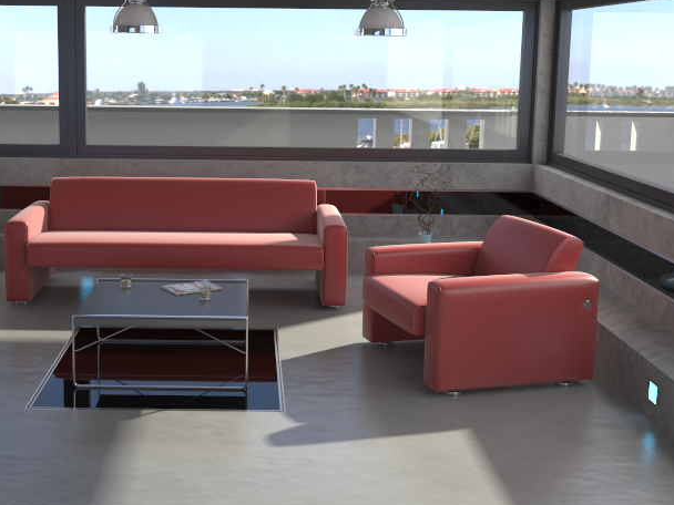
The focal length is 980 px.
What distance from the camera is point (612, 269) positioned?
7.20 meters

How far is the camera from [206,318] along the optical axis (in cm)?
565

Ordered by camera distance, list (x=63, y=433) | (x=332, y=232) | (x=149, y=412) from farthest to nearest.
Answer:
1. (x=332, y=232)
2. (x=149, y=412)
3. (x=63, y=433)

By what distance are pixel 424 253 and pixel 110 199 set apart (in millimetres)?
2853

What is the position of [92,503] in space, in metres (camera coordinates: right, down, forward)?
(-1.06, 1.09, 4.26)

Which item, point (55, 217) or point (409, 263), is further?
point (55, 217)

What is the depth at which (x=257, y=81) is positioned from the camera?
8.90 meters

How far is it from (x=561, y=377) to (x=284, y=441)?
1859 mm

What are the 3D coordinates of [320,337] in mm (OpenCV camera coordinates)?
(-116, 585, 6865)

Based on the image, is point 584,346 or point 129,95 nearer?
point 584,346

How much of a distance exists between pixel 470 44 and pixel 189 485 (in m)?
5.72

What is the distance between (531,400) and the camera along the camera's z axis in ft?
19.0

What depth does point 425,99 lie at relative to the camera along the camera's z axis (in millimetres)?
9075

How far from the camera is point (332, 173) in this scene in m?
8.99

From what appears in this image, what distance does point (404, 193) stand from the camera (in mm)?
9080

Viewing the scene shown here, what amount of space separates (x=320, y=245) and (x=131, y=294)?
5.82ft

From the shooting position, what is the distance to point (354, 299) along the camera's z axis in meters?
7.93

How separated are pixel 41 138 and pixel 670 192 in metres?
5.41

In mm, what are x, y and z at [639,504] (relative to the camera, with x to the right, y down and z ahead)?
(1316, 1102, 4525)

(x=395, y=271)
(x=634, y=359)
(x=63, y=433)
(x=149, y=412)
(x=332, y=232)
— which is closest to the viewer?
(x=63, y=433)

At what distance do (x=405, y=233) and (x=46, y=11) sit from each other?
3.85m

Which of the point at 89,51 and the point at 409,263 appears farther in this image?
the point at 89,51

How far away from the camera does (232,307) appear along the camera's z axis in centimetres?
593
